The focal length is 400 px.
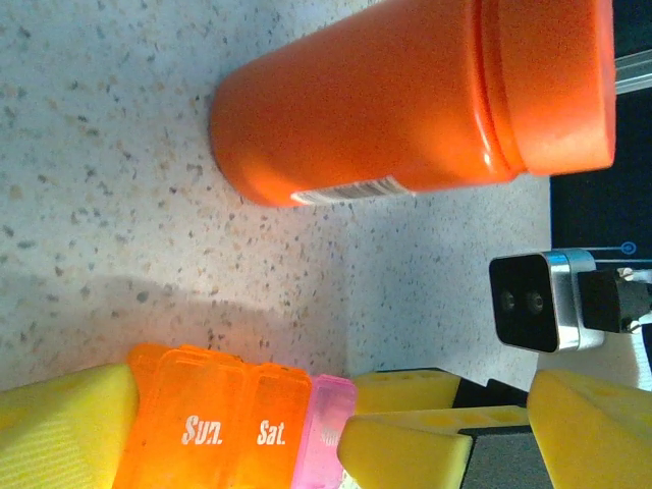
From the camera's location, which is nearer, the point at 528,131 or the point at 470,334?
the point at 528,131

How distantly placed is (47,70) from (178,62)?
0.127 ft

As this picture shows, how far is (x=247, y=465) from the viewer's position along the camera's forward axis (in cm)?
11.3

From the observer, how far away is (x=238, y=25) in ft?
0.477

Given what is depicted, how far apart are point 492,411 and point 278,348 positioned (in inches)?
3.14

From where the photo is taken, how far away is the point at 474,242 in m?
0.329

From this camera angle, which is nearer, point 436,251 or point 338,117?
point 338,117

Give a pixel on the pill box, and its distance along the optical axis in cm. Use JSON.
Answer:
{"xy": [219, 433], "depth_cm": 10.5}

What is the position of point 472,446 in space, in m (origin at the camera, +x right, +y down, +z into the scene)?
(0.041, 0.057, 0.111)

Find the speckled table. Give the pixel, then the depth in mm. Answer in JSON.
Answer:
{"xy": [103, 225], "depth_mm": 107}

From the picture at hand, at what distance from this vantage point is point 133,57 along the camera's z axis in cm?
11.5

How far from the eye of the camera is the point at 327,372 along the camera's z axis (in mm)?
178

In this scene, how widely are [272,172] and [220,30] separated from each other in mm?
59

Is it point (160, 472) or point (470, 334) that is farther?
point (470, 334)

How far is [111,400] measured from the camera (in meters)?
0.084

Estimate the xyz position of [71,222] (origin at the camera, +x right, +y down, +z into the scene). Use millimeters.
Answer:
(-65, -5, 101)

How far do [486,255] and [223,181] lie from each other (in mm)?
279

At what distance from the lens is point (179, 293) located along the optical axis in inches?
4.89

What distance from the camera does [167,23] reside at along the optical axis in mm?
123
